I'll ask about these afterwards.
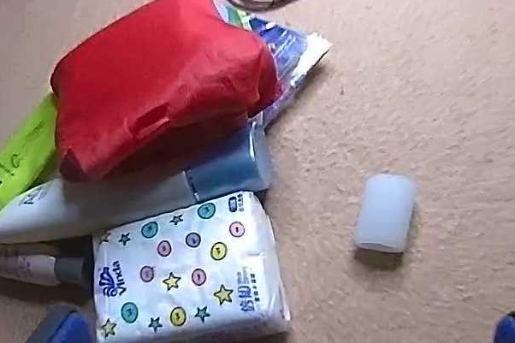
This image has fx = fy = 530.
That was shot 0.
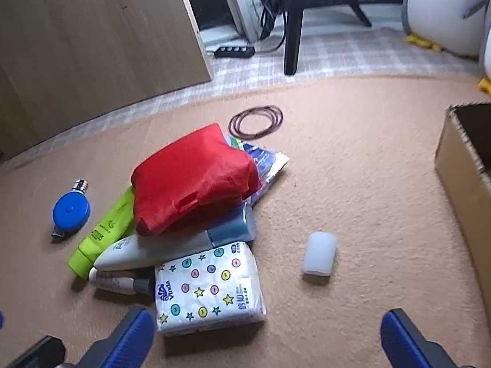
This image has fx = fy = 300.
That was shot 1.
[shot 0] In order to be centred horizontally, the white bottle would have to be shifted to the right.
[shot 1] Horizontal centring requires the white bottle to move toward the right.
